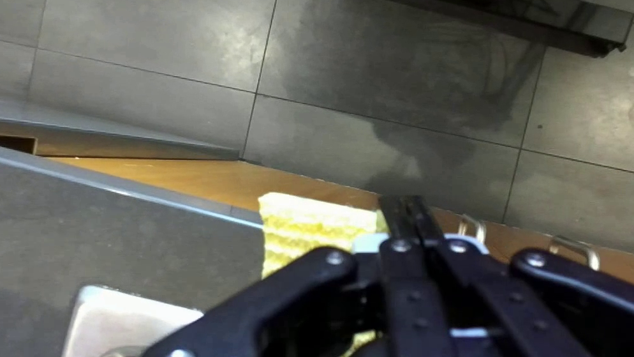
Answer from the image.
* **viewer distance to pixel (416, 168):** 107 cm.
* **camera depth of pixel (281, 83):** 112 cm.
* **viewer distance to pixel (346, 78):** 109 cm.
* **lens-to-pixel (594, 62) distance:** 100 cm.
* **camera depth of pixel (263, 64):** 113 cm.
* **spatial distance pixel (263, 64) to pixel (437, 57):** 41 cm.
